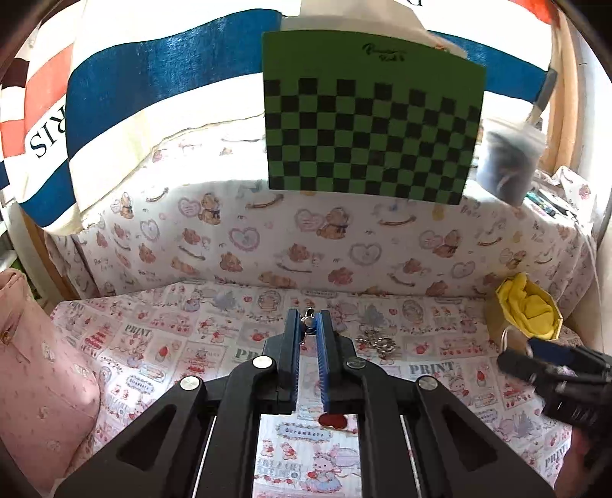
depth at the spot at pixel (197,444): 44 mm
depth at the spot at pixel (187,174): 234 mm
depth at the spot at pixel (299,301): 271 mm
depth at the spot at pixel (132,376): 180 mm
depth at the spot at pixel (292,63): 121 mm
